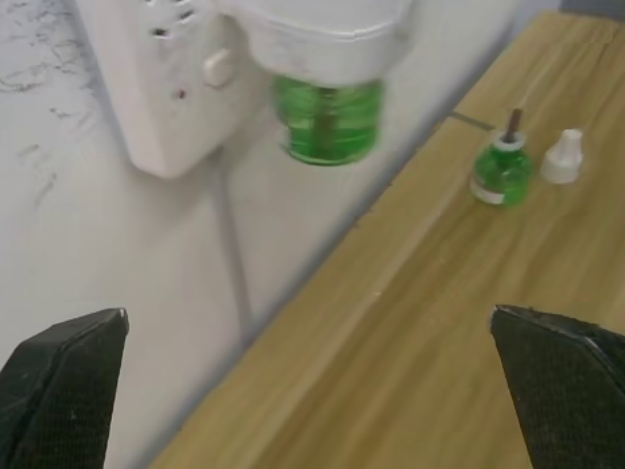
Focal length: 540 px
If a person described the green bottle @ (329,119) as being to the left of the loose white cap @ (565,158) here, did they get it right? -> Yes.
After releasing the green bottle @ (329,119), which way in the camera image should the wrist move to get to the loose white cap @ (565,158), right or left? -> Right.
